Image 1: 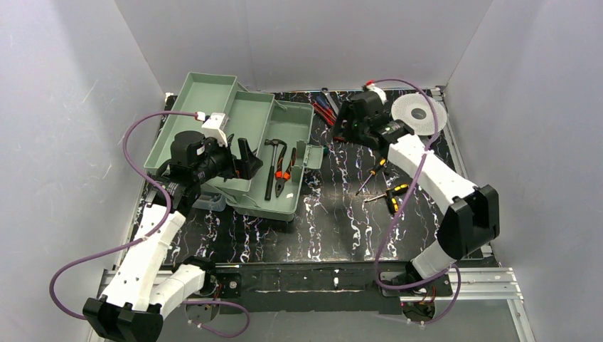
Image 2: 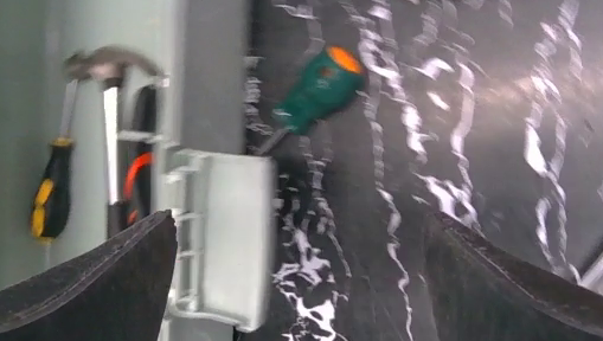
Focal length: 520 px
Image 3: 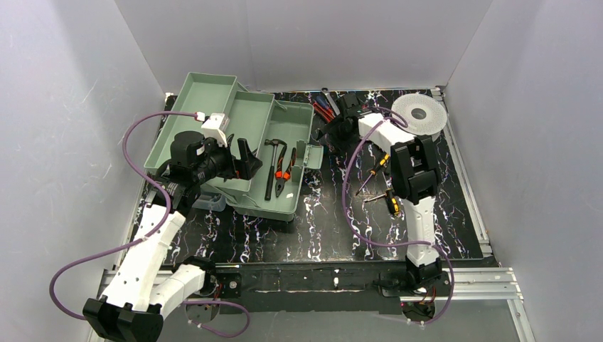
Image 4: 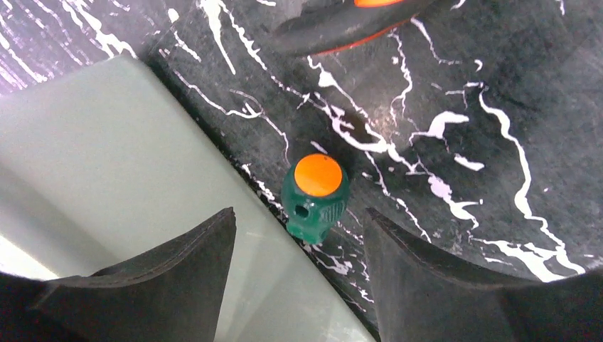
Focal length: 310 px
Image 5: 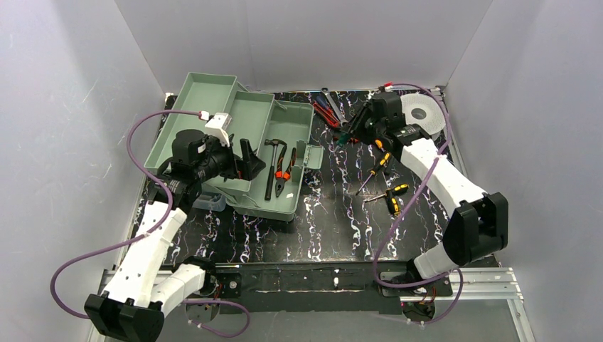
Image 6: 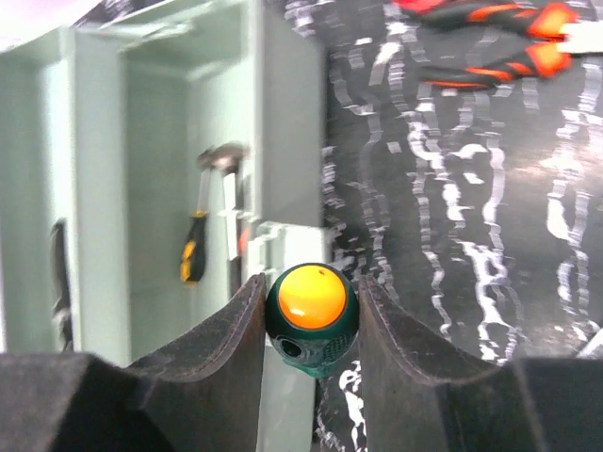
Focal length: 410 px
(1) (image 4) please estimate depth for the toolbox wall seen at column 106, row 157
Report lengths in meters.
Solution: About 0.142 metres from the camera.
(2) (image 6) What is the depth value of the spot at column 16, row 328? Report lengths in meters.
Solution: I'd estimate 0.438 metres.
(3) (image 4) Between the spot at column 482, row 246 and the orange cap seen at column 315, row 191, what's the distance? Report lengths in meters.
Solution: The distance is about 0.089 metres.
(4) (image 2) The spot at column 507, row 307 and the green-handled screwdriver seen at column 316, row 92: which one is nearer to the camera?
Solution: Pretty sure it's the spot at column 507, row 307.
